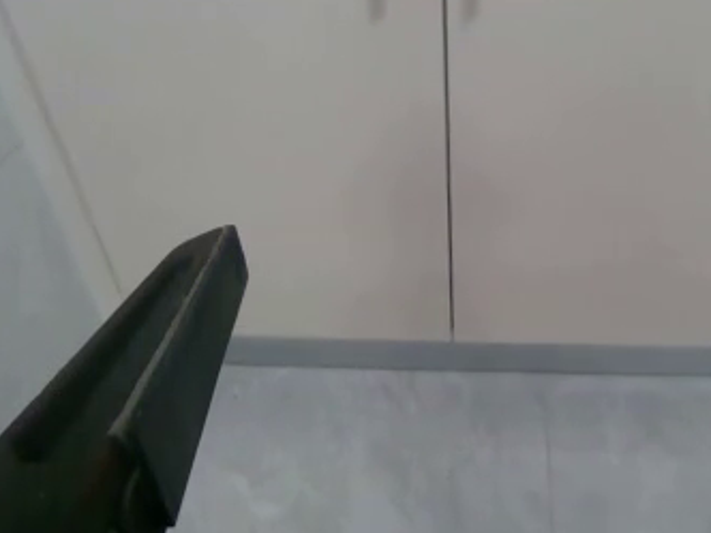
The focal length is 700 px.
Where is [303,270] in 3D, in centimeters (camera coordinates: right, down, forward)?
(-6.2, 0.6, 86.5)

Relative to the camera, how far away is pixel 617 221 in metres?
0.740

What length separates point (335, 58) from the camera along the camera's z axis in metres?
0.673

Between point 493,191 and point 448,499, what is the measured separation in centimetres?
39.7

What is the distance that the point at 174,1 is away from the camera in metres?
0.664

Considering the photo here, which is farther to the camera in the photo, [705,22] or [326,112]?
[326,112]

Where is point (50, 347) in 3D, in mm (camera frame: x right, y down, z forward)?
(-352, 96, 859)

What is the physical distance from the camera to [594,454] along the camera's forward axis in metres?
0.880

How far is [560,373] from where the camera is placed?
3.286 feet

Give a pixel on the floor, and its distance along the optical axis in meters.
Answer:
(478, 493), 0.862 meters

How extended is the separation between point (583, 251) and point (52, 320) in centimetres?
62.4

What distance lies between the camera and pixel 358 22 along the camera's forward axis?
0.644m

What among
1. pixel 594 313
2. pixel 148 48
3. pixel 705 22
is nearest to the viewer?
pixel 705 22

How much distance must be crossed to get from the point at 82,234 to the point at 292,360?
1.158 feet

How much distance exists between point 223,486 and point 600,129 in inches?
25.54

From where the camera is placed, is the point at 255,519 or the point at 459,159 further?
the point at 255,519

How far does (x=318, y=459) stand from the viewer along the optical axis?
945 mm

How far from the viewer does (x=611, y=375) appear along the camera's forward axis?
0.985 meters
